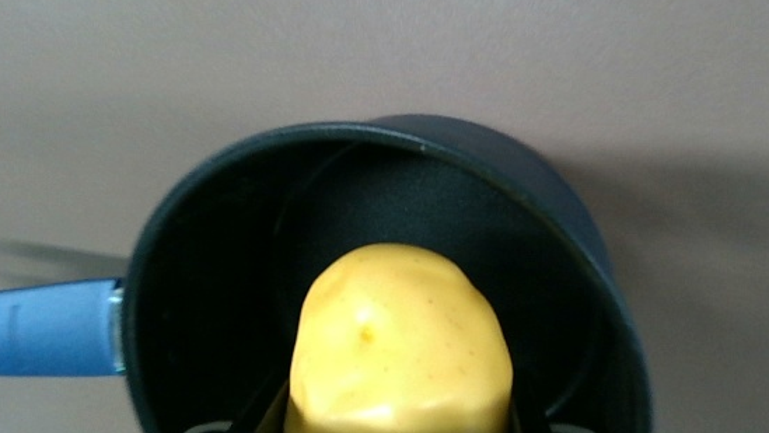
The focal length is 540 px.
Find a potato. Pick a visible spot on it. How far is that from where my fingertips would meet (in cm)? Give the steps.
Where the fingertips would meet: at (403, 394), depth ≈ 16.4 cm
Potato: at (397, 384), depth ≈ 13.1 cm
Forward = object depth - fingertip depth = 13.1 - 16.4 = -3.3 cm
Right of the fingertips ≈ 0.1 cm
Down from the fingertips ≈ -1.4 cm
Straight-line distance = √(forward² + right² + down²) = √((-3.3)² + 0.1² + (-1.4)²) = 3.6 cm
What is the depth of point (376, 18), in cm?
22.1
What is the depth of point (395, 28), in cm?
22.0
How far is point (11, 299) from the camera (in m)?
0.175
